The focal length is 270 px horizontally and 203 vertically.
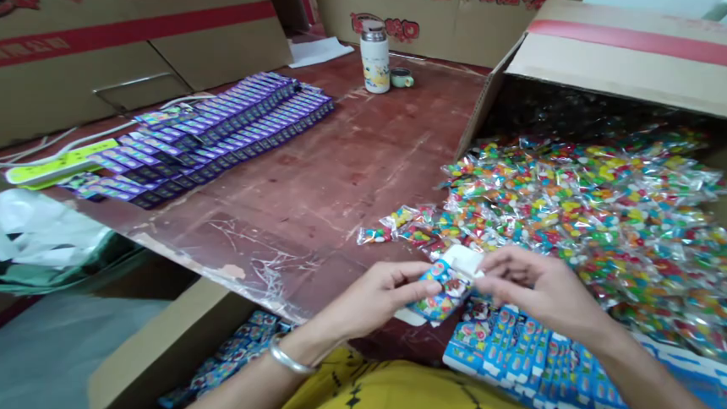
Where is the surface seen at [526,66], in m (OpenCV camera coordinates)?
(0.177, -0.202, 0.238)

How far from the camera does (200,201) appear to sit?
1.823 feet

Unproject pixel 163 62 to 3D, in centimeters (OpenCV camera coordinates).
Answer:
(-43.9, -43.1, 65.8)

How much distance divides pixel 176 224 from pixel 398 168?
401mm

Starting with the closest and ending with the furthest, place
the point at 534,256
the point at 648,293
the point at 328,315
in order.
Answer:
1. the point at 534,256
2. the point at 328,315
3. the point at 648,293

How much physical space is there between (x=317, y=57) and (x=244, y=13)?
0.222 metres

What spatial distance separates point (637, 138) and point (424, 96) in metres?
0.511

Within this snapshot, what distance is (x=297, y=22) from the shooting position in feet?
2.946

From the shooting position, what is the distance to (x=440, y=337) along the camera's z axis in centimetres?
37.7

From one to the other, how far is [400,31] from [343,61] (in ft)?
0.723

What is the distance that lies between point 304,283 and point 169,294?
2.449 ft

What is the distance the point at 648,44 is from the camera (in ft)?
0.761

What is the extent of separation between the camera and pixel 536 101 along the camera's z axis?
0.501 meters

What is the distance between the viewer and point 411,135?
1.974 feet

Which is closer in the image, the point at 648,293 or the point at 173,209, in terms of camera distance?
the point at 648,293

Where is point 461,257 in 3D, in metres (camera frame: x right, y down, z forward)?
(0.109, 0.077, 0.291)

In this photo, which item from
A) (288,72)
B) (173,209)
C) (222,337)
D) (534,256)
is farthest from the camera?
(222,337)

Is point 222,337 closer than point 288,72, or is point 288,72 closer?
point 288,72

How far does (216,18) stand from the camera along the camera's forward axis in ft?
2.070

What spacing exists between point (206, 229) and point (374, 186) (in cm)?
28.9

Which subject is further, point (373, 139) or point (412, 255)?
point (373, 139)

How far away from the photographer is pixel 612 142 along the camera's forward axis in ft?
1.189

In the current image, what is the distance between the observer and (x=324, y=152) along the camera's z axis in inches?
23.41
